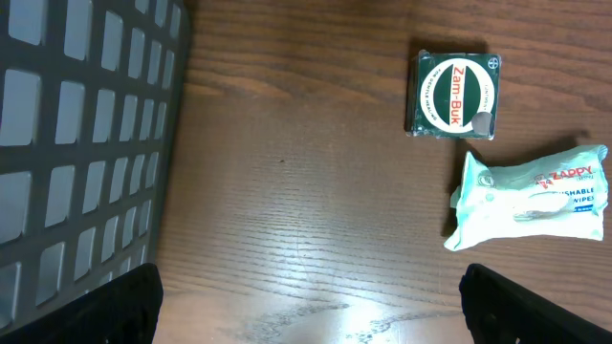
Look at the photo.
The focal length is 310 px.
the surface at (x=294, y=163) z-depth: 27 centimetres
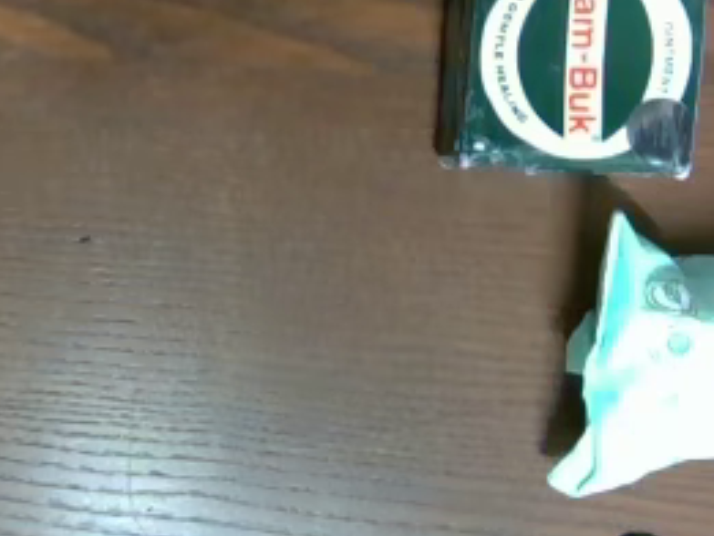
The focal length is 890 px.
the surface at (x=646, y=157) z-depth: 26 centimetres
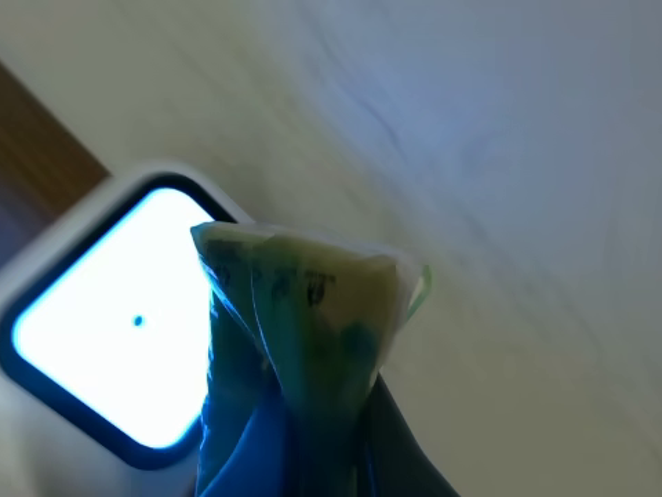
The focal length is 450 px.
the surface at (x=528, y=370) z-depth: 23 centimetres
